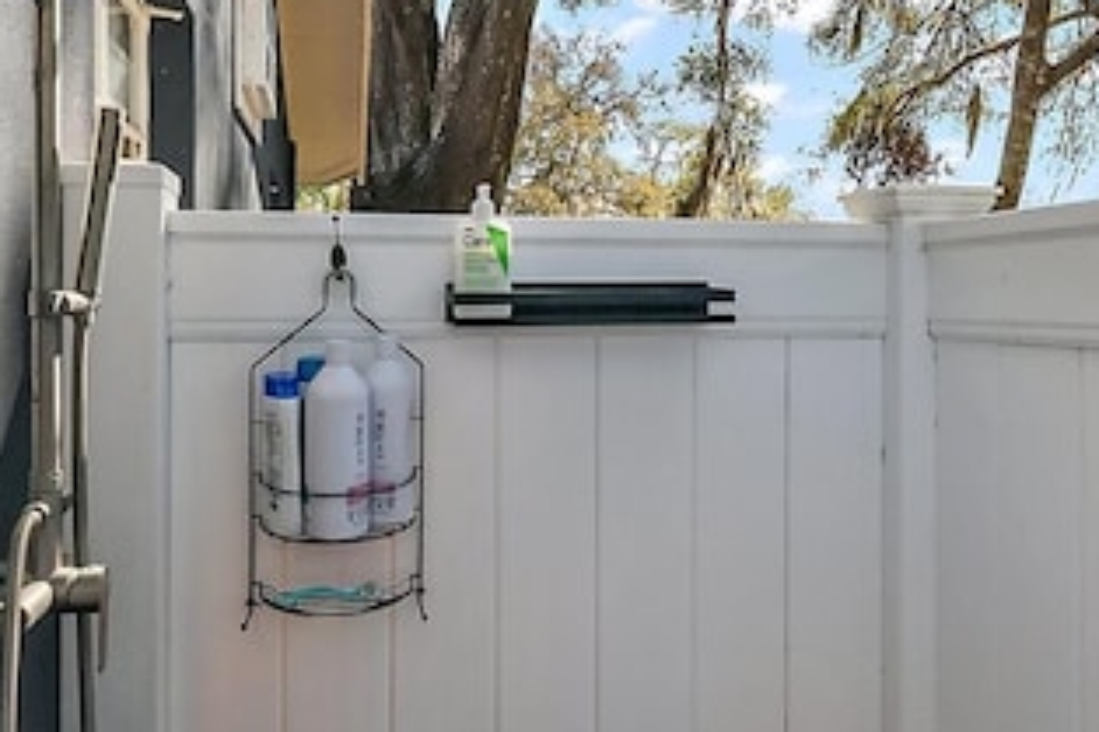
Distance from camera to the black shelf on fence: does it exceed 4 m? Return JSON.
Answer:
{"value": false}
What's the 3D distance the black shelf on fence located at (596,302) to the white soap bottle located at (337,450) in meters? A rough figure will do. Return JSON.
Answer:
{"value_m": 0.4}
Estimate depth: point (897,257). Answer in meters. A rough figure will do. Return JSON.
Answer:
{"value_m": 1.8}
I'd like the distance from the camera to the clear plastic bottle located at (393,436). Answer in meters. A rough figure will do. Return JSON.
Answer:
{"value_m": 1.6}
Does the white soap bottle located at (337,450) fall at a range of less than 3 m from the camera? Return JSON.
Answer:
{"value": true}
Check: point (274,306) nearer than 0.72 m to camera? Return JSON.
Answer:
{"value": false}
